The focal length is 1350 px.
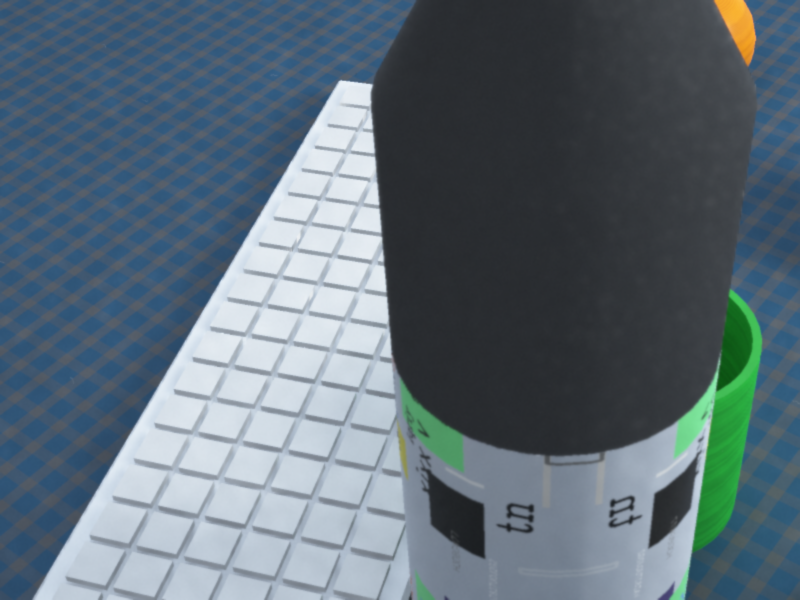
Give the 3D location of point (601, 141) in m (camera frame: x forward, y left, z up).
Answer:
(0.274, -0.041, 0.032)

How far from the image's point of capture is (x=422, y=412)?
346 mm

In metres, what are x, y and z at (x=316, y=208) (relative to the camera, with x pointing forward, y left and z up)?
(0.634, 0.039, 0.043)

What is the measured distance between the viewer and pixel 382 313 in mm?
574

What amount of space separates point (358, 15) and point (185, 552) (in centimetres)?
39.8

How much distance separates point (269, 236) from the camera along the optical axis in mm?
616

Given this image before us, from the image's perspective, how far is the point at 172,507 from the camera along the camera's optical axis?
50.2 cm

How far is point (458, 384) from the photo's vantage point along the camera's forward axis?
1.067 ft

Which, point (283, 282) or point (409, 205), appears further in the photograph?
point (283, 282)

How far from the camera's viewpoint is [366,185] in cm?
64.1

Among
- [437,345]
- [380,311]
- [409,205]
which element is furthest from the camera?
[380,311]

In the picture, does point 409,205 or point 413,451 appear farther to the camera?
point 413,451

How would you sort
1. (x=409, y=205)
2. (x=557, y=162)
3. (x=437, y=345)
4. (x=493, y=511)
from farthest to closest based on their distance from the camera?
(x=493, y=511), (x=437, y=345), (x=409, y=205), (x=557, y=162)

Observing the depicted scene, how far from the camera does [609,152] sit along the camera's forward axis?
27.5 centimetres

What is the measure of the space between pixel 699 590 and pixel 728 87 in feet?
0.81

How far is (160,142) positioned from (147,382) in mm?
176

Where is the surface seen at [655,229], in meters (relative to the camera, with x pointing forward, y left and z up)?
(0.285, -0.054, 0.015)

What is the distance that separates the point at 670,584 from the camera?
390 mm

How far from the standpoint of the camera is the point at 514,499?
1.129 ft

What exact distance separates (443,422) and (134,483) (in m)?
0.21

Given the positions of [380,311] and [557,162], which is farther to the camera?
[380,311]

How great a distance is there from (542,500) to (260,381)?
227 mm

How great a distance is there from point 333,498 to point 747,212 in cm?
25.9
